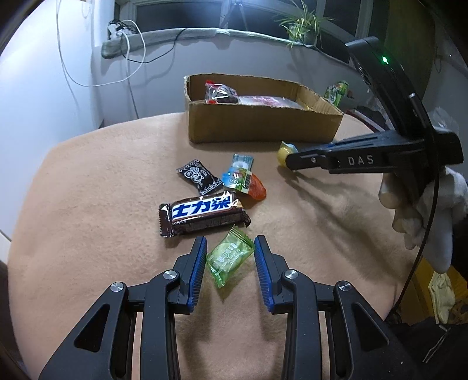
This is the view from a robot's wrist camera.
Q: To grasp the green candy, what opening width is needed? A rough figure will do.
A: 21 mm
